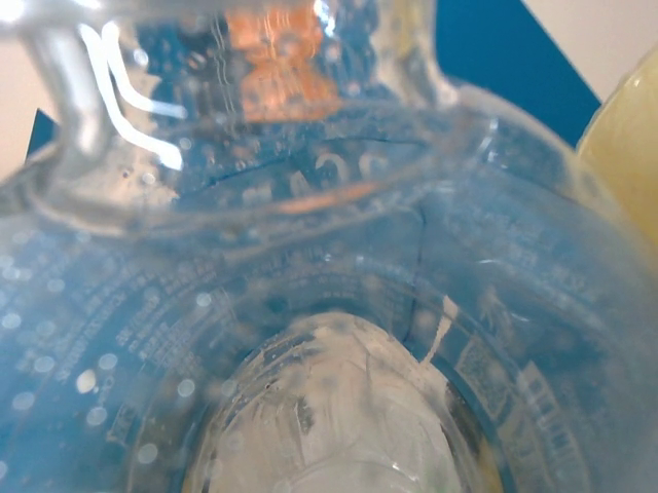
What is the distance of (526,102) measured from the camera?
0.400 meters

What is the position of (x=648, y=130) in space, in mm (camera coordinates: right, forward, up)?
(214, 266, 77)

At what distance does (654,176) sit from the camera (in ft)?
0.882

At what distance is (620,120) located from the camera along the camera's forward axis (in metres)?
0.263

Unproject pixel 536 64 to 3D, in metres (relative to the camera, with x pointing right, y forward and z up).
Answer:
(0.197, 0.377, 0.172)

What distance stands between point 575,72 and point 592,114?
0.047 meters

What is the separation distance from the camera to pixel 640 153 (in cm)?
26.7

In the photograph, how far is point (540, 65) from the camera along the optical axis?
1.237 feet

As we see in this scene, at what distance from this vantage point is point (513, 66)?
0.384 m

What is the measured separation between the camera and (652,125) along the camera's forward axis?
266mm

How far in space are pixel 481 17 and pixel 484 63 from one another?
4.0 cm

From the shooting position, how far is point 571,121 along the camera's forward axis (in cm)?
40.0

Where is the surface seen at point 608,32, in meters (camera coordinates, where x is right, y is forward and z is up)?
(0.244, 0.347, 0.186)

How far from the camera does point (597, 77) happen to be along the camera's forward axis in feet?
1.212
